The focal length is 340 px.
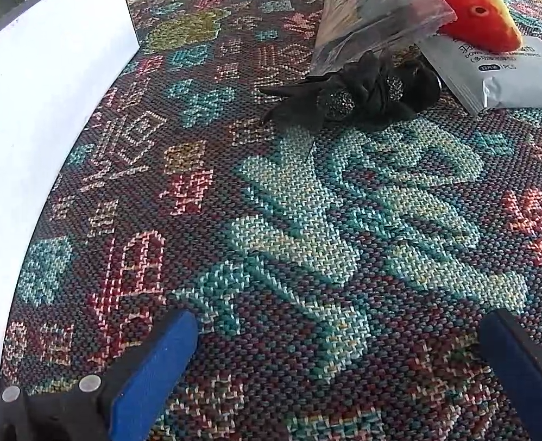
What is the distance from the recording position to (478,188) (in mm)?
130

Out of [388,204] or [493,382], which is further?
[388,204]

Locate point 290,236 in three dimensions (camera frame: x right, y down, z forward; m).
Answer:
(0.007, 0.006, 0.131)

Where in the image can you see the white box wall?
(7, 102)

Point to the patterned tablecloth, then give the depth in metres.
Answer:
[333, 233], 0.129 metres

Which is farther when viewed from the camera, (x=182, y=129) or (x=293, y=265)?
(x=182, y=129)

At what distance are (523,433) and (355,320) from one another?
0.07m

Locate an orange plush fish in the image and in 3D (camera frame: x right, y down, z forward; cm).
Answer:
[474, 10], at (12.3, -13.7, 15.3)

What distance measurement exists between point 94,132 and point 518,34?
0.930 feet

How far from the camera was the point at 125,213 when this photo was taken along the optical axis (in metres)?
0.15

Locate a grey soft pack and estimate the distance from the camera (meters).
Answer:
(512, 75), 0.146 meters

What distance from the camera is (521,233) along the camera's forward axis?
0.11 m

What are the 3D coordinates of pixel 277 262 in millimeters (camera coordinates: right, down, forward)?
(2, 16, 125)

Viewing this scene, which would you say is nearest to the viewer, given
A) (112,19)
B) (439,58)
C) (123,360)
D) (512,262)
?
(123,360)

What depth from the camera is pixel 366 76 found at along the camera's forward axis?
0.14m

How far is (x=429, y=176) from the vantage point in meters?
0.14

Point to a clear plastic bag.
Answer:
[376, 10]

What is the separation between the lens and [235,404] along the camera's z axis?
0.319ft

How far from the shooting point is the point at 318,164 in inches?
5.97

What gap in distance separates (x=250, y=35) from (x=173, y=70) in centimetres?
7.1

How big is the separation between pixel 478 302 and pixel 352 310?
0.05 metres

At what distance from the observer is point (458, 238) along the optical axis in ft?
0.39
